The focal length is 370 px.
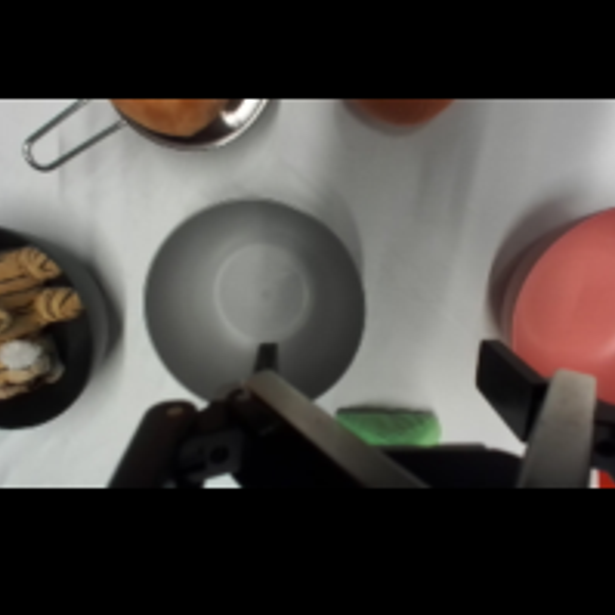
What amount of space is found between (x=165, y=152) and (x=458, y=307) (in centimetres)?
29.9

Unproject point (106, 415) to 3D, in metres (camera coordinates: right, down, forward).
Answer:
(-0.210, 0.113, 0.392)

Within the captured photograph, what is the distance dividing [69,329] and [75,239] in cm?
8.7

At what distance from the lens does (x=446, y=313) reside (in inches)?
13.84

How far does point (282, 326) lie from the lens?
1.176ft

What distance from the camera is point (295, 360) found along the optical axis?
0.352 meters

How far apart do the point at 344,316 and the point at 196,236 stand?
5.59 inches

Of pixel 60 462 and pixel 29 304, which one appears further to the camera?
pixel 60 462

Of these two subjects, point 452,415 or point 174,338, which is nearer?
point 174,338

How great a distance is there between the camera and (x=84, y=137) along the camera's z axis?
321 millimetres

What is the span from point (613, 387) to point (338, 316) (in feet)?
0.815

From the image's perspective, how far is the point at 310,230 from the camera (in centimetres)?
30.2

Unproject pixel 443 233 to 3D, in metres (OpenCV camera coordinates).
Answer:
(0.121, -0.066, 0.332)

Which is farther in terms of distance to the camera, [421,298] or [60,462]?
[60,462]

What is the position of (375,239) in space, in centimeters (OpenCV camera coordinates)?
(6.1, -6.2, 33.6)

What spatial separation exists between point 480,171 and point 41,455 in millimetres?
523

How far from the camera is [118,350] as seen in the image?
0.372 meters

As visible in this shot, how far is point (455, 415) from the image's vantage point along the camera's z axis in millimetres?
379

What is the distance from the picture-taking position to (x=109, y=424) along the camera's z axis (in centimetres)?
39.4

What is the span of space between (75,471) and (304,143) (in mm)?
417

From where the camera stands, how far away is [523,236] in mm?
331
